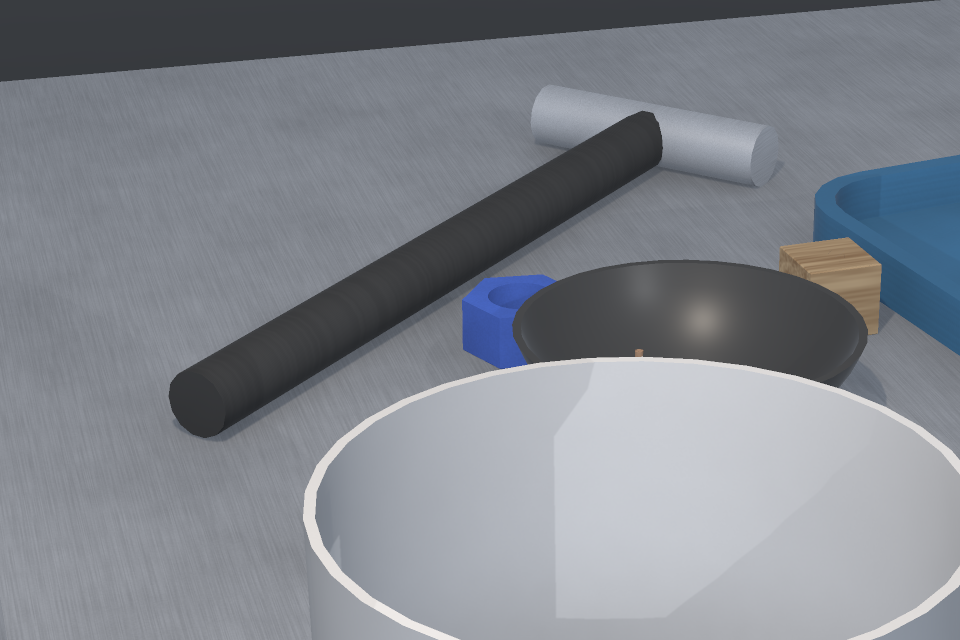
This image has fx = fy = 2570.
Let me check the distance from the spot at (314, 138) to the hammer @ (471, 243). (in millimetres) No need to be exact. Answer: About 196 millimeters, straight-line.
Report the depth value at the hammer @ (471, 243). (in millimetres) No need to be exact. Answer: 1001 millimeters.
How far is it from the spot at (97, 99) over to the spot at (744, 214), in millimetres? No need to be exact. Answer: Somewhere around 335 millimeters.
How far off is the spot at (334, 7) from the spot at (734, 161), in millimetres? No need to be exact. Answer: Roughly 2508 millimeters in a straight line.
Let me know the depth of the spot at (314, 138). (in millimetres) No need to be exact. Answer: Its depth is about 1175 millimeters.
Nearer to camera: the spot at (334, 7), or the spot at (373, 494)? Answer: The spot at (373, 494), I think.
